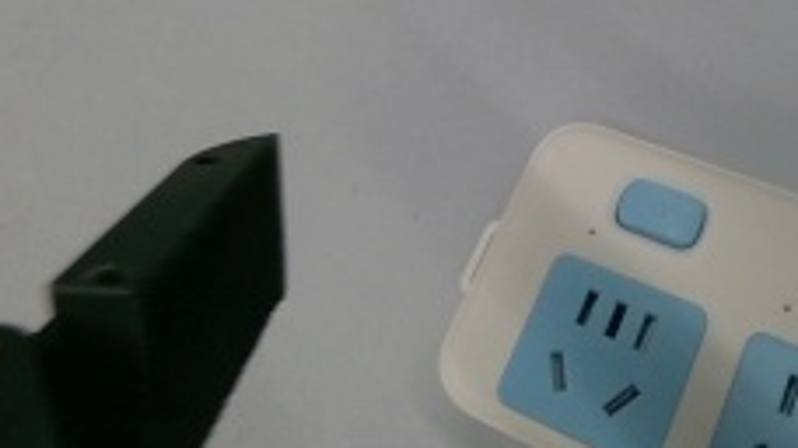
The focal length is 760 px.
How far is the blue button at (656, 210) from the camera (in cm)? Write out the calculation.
Real size ≈ 1.8 cm
Endpoints: (621, 197), (702, 229)
Size in the image = sqrt((702 - 621)^2 + (229 - 197)^2) = 87 px
Distance from the camera = focal length * real size / size in the image = 760 * 1.8 / 87 = 15.7 cm
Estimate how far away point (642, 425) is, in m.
0.145
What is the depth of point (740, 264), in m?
0.155
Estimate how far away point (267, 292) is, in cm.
9.3
